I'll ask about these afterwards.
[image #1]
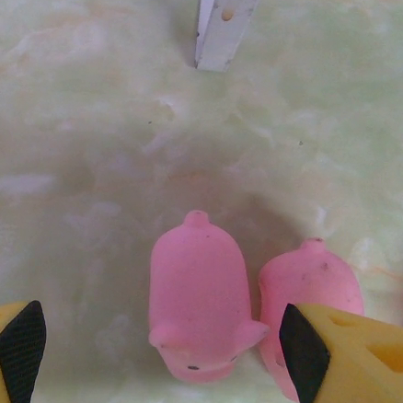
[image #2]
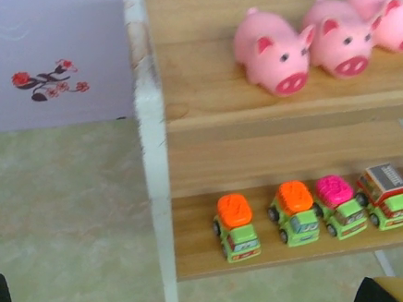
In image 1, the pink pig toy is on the right.
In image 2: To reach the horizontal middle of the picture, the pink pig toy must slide left.
